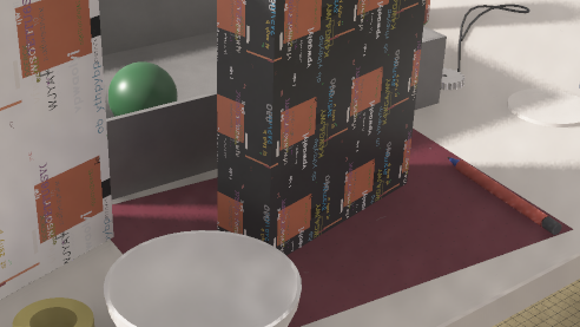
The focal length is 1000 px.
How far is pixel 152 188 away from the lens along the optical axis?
0.883 meters

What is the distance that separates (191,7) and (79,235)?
0.481 m

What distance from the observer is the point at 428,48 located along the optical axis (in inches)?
40.25

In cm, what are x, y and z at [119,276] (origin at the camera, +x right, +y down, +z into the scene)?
(-12.0, 8.0, 69.9)

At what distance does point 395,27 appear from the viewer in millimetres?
802

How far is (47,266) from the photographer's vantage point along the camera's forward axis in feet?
2.482

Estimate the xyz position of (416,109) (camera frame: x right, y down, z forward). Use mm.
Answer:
(133, -57, 1049)

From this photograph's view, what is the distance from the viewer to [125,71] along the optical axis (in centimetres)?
94.6

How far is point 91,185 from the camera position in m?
0.768

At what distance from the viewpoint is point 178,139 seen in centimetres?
87.9

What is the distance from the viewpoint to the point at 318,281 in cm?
76.4

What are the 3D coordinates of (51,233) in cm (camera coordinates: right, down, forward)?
(-18.0, 5.2, 74.9)

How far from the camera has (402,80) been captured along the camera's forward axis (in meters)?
0.838
